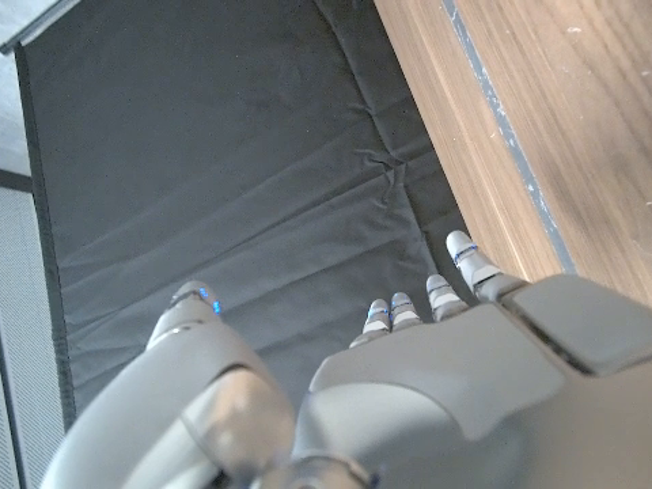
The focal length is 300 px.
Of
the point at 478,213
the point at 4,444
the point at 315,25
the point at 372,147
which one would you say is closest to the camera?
the point at 478,213

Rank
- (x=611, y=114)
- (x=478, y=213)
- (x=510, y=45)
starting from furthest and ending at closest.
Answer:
(x=478, y=213) > (x=510, y=45) > (x=611, y=114)

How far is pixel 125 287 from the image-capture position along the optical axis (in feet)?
2.18

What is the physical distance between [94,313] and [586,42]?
0.83 meters

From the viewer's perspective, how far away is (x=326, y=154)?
568 mm

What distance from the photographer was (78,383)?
2.165 ft

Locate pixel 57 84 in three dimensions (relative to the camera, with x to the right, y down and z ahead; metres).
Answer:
(-0.647, -0.357, 0.827)

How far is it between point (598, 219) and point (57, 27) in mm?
1194

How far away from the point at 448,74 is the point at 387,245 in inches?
10.10

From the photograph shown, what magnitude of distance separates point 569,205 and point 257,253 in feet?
1.61

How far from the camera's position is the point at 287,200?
1.899 ft

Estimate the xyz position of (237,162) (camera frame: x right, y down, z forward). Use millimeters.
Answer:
(-172, -149, 627)

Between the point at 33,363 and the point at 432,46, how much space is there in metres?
1.64

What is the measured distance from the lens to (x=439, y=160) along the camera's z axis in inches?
19.62

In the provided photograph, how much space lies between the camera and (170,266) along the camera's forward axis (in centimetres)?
63.7

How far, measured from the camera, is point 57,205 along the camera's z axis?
2.503 feet

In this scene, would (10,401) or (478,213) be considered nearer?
(478,213)

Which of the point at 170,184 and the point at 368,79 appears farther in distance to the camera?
the point at 170,184

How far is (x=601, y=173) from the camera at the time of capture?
5.73 inches

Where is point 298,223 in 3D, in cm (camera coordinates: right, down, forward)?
(-4.8, -3.5, 56.5)

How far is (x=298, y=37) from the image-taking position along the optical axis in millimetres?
628

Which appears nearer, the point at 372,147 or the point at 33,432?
the point at 372,147

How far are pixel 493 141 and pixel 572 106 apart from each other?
4.61 inches
